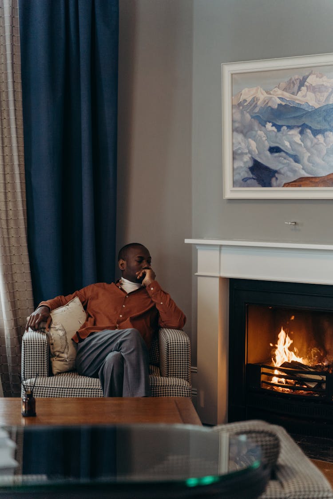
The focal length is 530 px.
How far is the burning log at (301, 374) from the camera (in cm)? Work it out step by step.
Edges: (285, 361), (324, 384)
Physical size ≈ 26.6 cm
Apparent size = √((324 − 285)² + (384 − 361)²) = 45 px
Depth = focal length × physical size ÷ apparent size = 530 × 26.6 ÷ 45 = 313.3 cm
